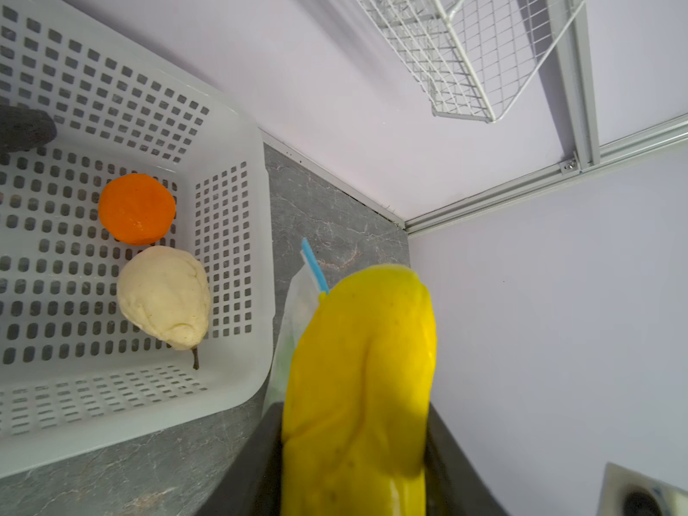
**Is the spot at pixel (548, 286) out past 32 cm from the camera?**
Yes

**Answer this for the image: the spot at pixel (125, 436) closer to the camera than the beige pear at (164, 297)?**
Yes

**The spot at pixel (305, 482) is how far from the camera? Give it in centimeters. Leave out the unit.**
6.7

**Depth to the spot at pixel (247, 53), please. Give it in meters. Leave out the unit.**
0.362

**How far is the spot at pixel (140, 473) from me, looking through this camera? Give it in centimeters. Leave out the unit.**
25.3

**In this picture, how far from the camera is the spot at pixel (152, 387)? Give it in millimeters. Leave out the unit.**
220

